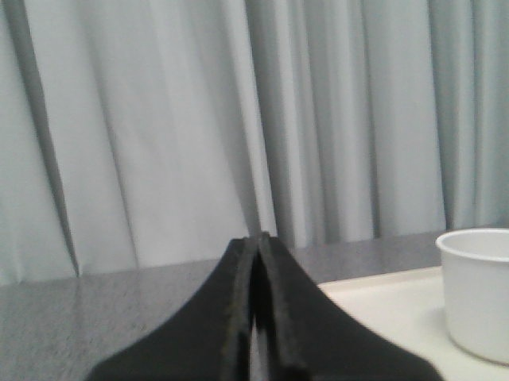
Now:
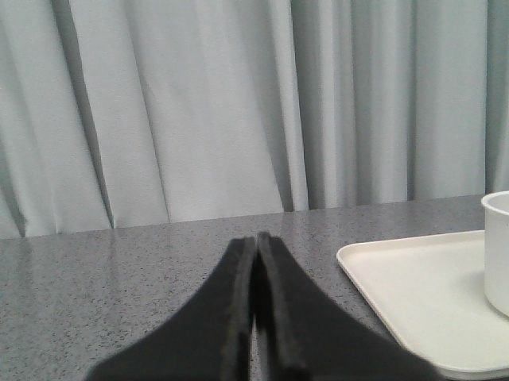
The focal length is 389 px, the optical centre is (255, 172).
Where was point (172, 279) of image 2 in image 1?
[141, 326]
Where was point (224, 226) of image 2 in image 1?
[195, 270]
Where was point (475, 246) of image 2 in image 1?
[437, 282]
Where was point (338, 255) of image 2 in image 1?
hidden
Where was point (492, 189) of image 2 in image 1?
[453, 224]
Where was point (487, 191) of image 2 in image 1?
[447, 227]
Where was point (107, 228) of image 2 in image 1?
[72, 275]
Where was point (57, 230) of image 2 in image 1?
[19, 279]
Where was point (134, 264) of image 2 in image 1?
[101, 313]
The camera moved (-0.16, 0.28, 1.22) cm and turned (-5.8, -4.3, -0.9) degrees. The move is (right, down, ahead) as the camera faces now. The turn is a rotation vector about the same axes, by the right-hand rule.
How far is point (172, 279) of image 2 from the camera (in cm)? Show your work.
Match in image 1: (141, 326)
Lens distortion: small
With the camera's turn undone = (141, 326) rotated by (5.8, 4.3, 0.9) degrees = (173, 278)
Disparity in x = 173 − 172 = 1 px, too small to triangulate
Estimated depth ≈ 43.4 cm
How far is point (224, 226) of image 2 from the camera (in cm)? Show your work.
Match in image 1: (195, 270)
Lens distortion: small
With the camera's turn undone = (195, 270) rotated by (5.8, 4.3, 0.9) degrees = (224, 228)
Disparity in y = 228 − 226 = 2 px, too small to triangulate
Estimated depth ≈ 59.9 cm
